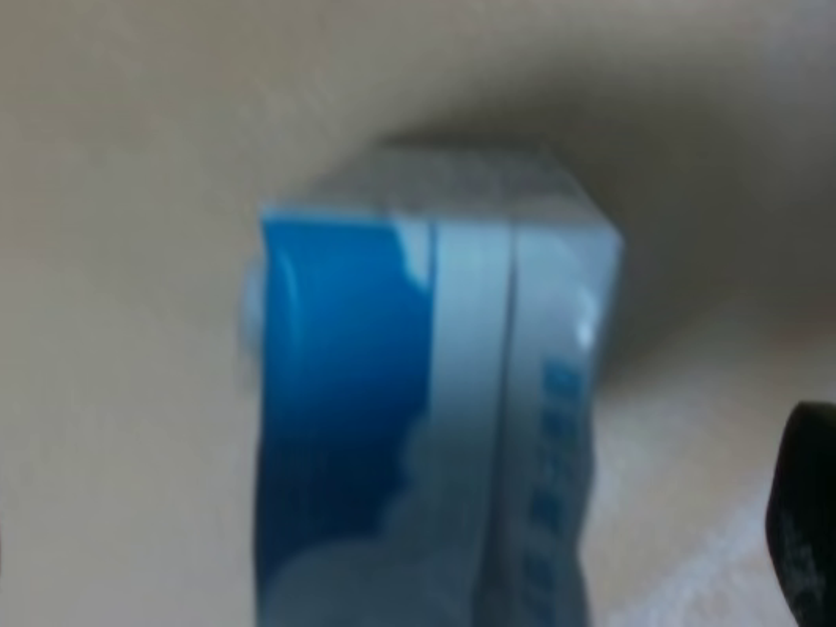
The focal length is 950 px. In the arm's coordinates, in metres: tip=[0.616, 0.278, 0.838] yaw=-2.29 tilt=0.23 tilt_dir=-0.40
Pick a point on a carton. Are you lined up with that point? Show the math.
Carton: at (427, 407)
Spot straight below the gripper: (367, 487)
Offset right in the picture ≈ 0.007 m
Offset up in the picture ≈ 0.014 m
Picture right, in the arm's axes = (cos(yaw), sin(yaw)) = (cos(-2.29), sin(-2.29)) = (-0.659, -0.752)
Picture up, in the arm's axes = (-sin(yaw), cos(yaw)) = (0.752, -0.659)
Move = offset right * picture right + offset up * picture up = 0.007 * (-0.659, -0.752) + 0.014 * (0.752, -0.659) = (0.006, -0.014) m
New position = tip + move = (0.616, 0.278) + (0.006, -0.014) = (0.622, 0.264) m
Length of the move = sqrt(0.006^2 + (-0.014)^2) = 0.015 m
Lined up (within 0.02 m)? 0.015 < 0.02, so yes
